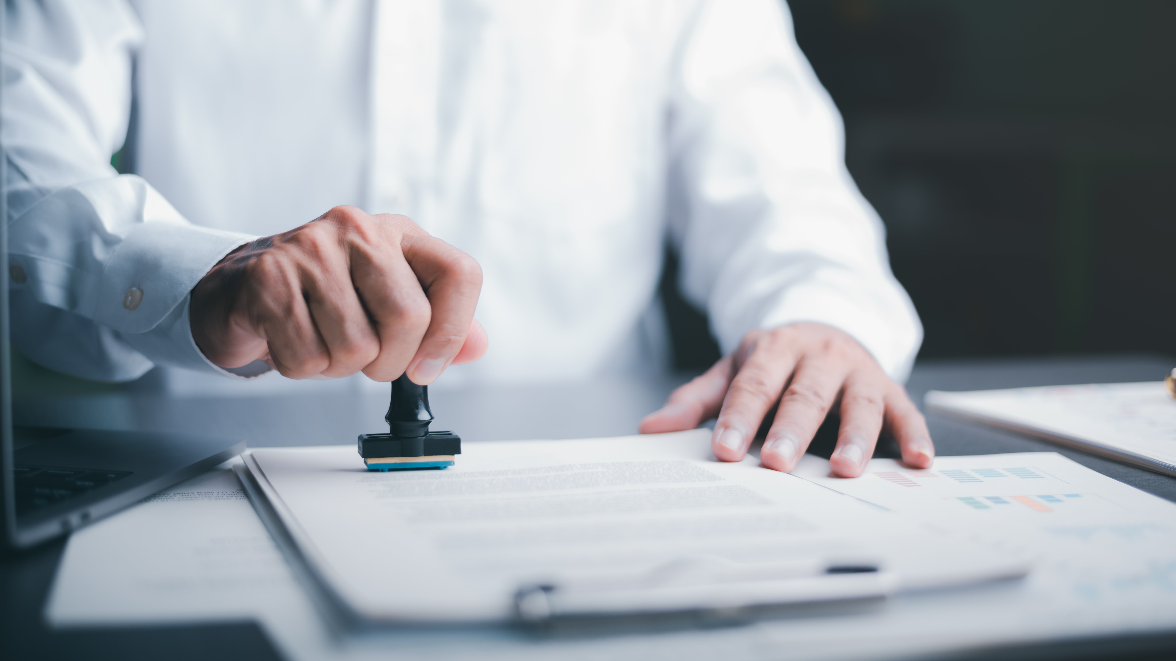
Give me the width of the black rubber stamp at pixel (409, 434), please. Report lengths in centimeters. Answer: About 4.0 centimeters
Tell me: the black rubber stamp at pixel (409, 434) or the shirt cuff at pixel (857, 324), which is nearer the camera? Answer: The black rubber stamp
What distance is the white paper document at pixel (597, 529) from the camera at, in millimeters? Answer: About 314 millimeters
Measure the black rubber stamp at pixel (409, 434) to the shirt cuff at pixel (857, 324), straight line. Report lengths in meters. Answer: About 0.306 meters
